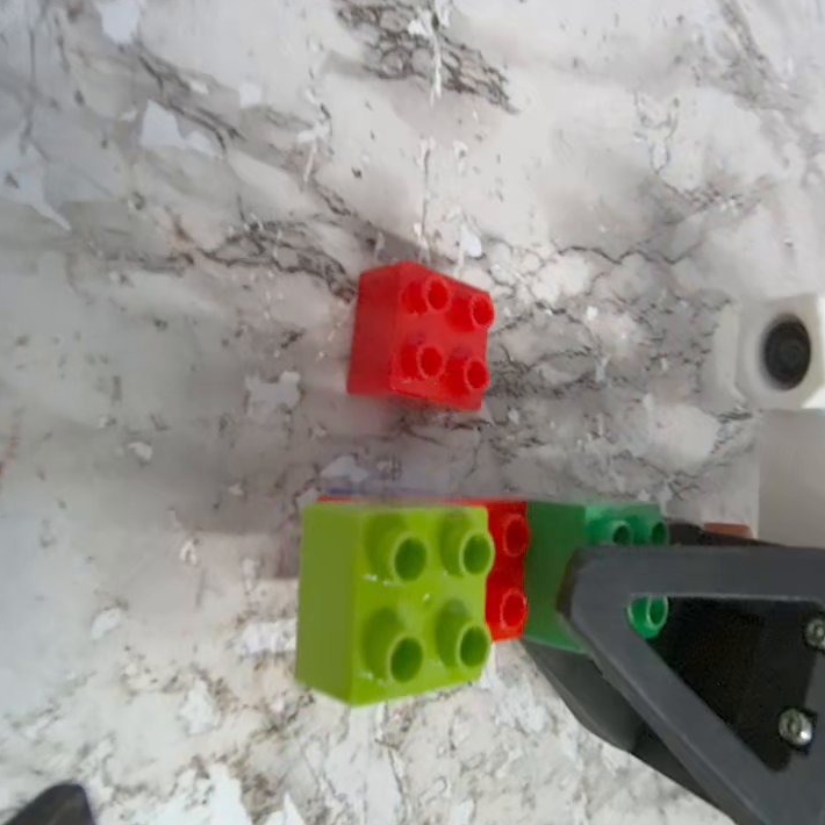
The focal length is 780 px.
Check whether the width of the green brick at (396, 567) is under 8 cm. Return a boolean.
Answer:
True
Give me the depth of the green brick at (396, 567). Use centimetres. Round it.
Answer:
About 14 cm from the camera.
